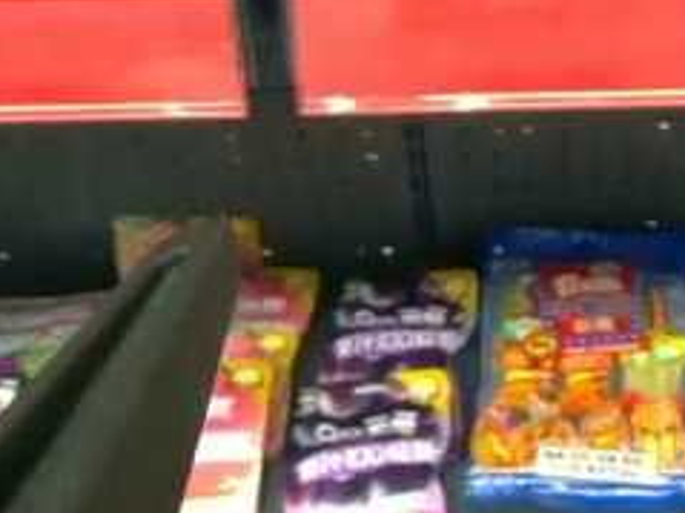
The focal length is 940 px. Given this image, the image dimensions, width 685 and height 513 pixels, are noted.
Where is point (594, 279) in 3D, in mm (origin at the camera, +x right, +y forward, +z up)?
(187, 686, -17)

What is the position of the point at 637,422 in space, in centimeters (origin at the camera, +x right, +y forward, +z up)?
(19.5, 60.2, -11.1)

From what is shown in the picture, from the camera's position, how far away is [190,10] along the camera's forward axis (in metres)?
0.300

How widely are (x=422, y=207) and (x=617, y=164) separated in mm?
155

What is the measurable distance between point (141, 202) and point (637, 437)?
42.4 centimetres

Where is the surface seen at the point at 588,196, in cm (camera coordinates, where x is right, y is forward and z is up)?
(19.0, 71.3, 4.6)

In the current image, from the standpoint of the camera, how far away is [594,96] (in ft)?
0.922

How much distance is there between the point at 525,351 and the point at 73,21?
0.424 meters

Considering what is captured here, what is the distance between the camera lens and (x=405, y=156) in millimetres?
713

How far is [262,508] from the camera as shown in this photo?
25.16 inches

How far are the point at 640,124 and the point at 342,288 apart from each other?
0.864ft

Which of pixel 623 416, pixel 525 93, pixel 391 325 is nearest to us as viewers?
pixel 525 93

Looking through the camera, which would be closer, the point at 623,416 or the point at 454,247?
the point at 623,416

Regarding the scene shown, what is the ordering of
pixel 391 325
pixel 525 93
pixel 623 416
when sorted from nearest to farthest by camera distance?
pixel 525 93, pixel 623 416, pixel 391 325

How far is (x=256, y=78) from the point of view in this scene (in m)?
0.308

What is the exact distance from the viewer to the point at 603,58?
27.7 centimetres

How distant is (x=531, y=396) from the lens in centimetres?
62.8

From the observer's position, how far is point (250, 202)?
0.766 metres

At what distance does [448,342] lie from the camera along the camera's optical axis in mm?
693

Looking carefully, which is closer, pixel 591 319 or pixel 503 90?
pixel 503 90

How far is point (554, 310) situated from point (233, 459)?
243mm

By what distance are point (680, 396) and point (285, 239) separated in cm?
34.0

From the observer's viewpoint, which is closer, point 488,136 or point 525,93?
point 525,93
